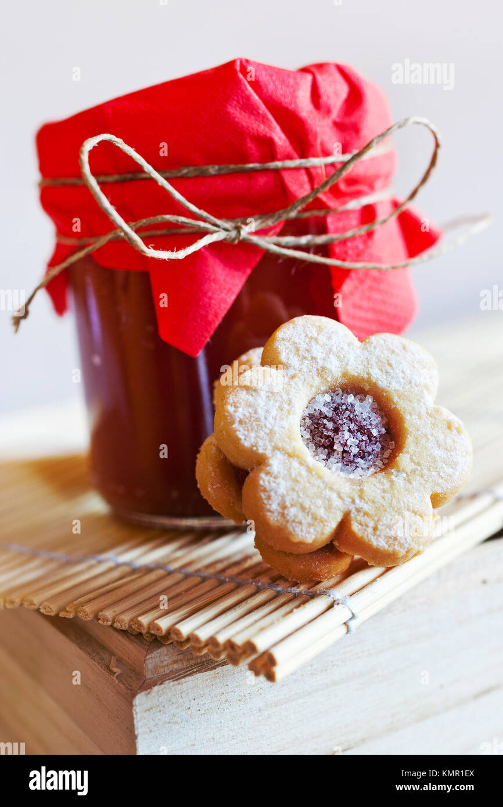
### I'm trying to tell which is farther from the camera, the cookie hole at (x=351, y=429) or the point at (x=129, y=376). Tell me briefly.
The point at (x=129, y=376) is the farther one.

### how far is it the stacked cookie at (x=332, y=449) to the cookie hole at (x=351, y=429)
(Unit: millimetres) Tell me briefly.
Looks like 6 mm.

### How far does the camera sit from the twine bow at (x=251, y=223) (millimetres)? Tell me briefly.
Looks like 253 mm.

